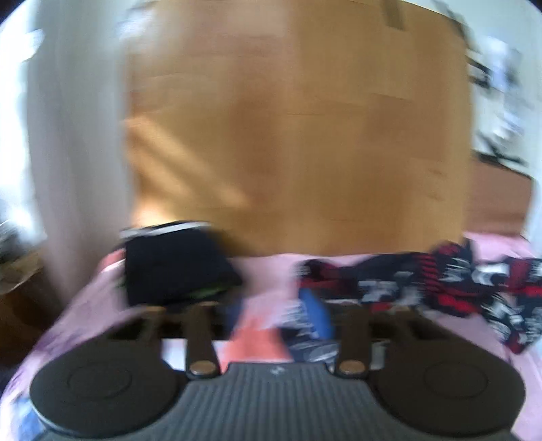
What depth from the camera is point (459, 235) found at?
519 millimetres

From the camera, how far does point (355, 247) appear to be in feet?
1.801

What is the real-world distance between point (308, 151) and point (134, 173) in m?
0.369

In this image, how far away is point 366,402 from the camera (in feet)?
0.150

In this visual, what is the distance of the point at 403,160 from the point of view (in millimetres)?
475

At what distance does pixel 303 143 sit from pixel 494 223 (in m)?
0.560

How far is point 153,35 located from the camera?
0.366 metres

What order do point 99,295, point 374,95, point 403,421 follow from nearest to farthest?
point 403,421 < point 99,295 < point 374,95

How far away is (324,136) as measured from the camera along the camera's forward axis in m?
0.462

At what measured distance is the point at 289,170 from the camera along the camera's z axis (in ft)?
1.614

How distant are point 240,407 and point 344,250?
0.530 meters

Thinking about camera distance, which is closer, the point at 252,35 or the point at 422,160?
the point at 252,35

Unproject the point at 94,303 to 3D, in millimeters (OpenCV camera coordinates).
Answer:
(-298, 119, 328)

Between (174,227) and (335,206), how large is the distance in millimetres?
317

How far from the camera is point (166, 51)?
0.386m

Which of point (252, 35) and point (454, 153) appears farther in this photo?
point (454, 153)

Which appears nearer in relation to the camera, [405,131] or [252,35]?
[252,35]

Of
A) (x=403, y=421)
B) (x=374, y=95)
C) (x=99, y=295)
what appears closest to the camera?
(x=403, y=421)

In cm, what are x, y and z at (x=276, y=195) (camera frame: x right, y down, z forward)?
(-0.3, -6.9, 51.2)

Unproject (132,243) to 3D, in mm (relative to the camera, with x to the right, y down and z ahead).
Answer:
(-247, 23, 388)

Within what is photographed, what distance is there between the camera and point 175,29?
0.366 metres

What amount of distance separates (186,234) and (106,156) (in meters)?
0.333

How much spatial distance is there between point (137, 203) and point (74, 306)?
0.905 ft
